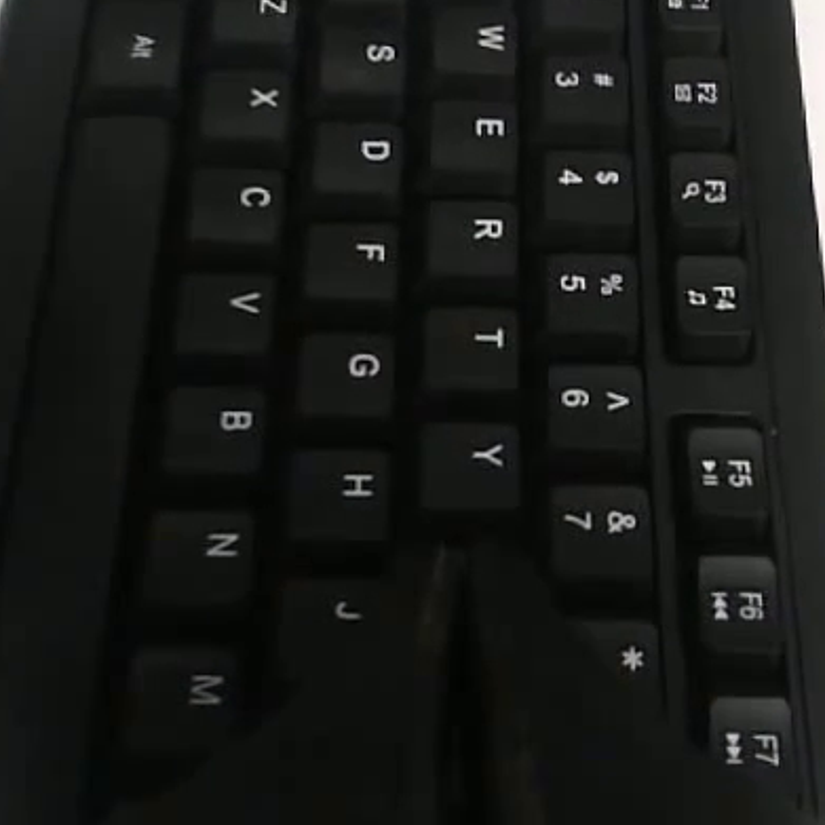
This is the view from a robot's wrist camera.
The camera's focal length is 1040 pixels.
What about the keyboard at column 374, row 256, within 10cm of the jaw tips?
yes
